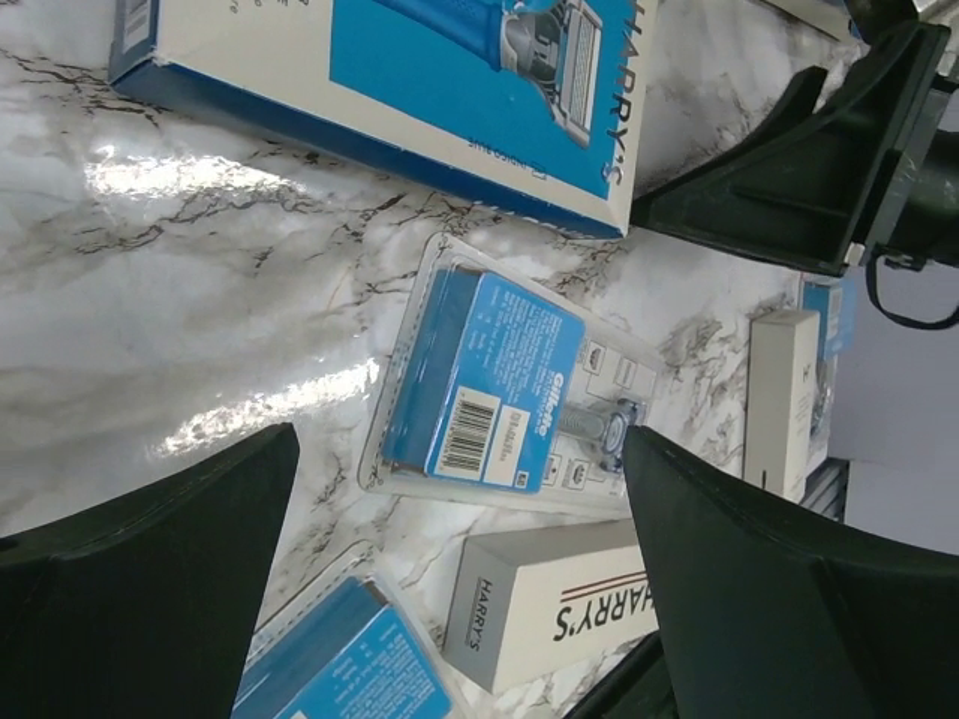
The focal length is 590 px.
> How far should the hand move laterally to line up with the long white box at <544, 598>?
3.3cm right to line up with the long white box at <544, 598>.
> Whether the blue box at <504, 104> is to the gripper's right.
Yes.
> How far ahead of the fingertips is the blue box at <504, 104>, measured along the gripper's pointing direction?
Around 11.2cm to go.
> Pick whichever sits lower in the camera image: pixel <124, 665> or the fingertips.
In the camera image, pixel <124, 665> appears lower than the fingertips.
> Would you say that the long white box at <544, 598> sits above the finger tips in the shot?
No.
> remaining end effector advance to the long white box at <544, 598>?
0.6cm more.
